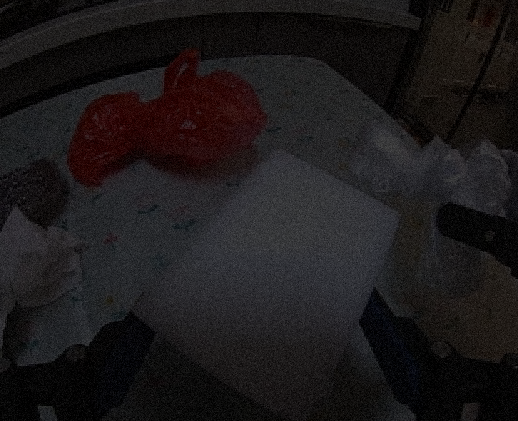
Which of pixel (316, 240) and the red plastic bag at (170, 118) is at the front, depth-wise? pixel (316, 240)
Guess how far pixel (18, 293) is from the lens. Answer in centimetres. roughly 11.7 cm
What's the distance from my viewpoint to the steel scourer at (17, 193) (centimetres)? roughly 14.0 cm
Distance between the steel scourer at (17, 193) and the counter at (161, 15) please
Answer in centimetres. roughly 44.4 cm
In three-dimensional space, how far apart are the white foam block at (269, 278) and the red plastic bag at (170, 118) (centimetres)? roughly 12.8 cm
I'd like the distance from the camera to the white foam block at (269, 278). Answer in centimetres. roughly 10.0 cm
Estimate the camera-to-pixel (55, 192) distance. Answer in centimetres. roughly 17.4 cm
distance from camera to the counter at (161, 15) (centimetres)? roughly 41.9 cm
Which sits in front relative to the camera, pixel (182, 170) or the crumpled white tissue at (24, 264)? the crumpled white tissue at (24, 264)
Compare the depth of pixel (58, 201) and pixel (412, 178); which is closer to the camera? pixel (412, 178)
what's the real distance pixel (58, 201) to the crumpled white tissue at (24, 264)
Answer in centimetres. roughly 8.9 cm
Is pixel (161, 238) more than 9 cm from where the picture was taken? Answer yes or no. yes
